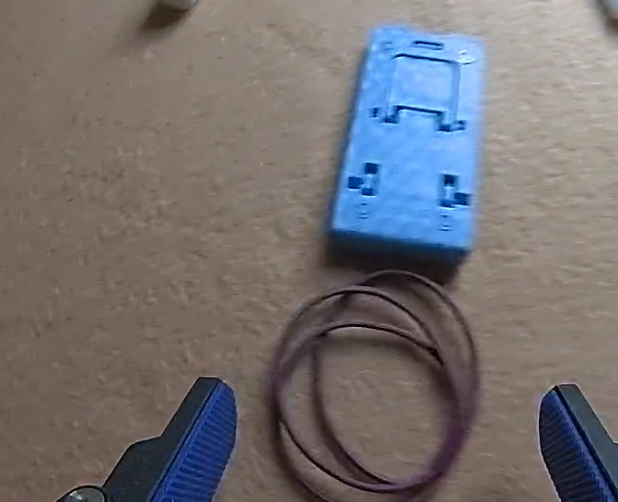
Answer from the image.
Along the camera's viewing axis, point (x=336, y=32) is 18.1 cm out.
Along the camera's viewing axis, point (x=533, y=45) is 17.4 cm out.
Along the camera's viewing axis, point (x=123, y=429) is 14.3 cm out.
